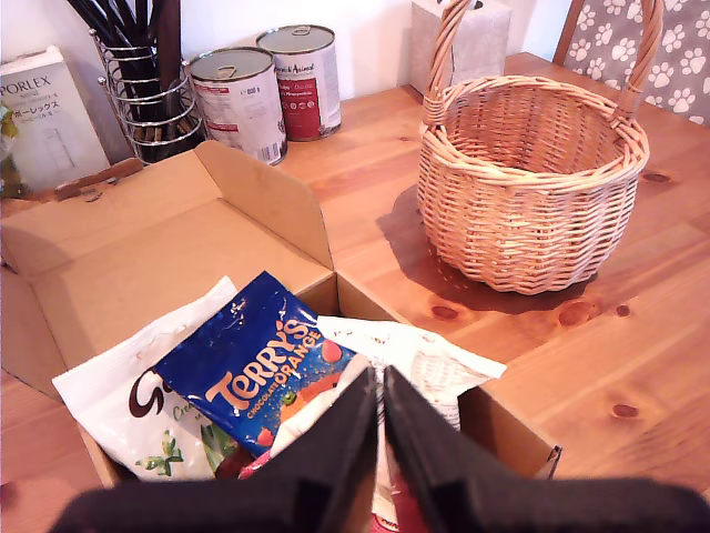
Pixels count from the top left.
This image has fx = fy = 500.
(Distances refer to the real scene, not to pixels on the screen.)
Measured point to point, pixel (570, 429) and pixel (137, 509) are 385 mm apart.
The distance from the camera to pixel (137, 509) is 55 mm.
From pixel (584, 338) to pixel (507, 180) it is 177 mm.
